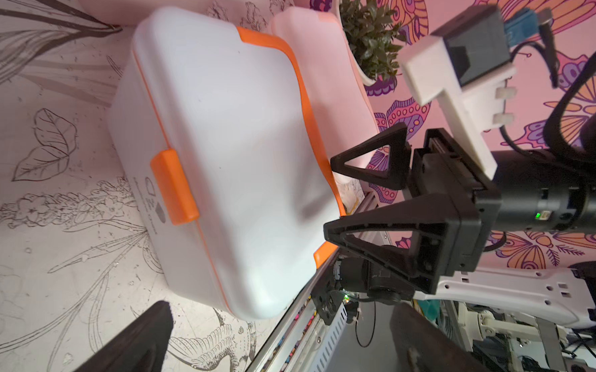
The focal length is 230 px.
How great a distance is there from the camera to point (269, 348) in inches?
12.79

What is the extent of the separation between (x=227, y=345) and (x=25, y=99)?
0.317 metres

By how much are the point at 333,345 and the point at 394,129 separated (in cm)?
39.4

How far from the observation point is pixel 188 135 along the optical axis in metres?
0.132

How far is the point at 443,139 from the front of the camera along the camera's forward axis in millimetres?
198

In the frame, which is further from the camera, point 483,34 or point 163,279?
point 163,279

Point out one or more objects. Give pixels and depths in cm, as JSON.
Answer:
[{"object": "peach-trimmed kit", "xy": [313, 70], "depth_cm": 26.4}]

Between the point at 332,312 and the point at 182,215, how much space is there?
1.254ft

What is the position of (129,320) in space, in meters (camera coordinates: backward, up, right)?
(-0.208, -0.124, -0.164)

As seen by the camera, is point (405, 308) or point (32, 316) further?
point (32, 316)

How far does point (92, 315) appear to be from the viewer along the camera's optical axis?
0.188 m

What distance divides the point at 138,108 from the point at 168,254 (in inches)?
4.96

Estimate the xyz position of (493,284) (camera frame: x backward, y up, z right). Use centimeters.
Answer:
(-35.3, -13.7, 28.8)

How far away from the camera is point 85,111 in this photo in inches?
8.32

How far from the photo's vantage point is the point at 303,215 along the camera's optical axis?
195 millimetres

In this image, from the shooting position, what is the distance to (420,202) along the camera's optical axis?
148 millimetres

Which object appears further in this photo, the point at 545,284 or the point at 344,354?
the point at 344,354

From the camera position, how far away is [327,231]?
17.1 cm
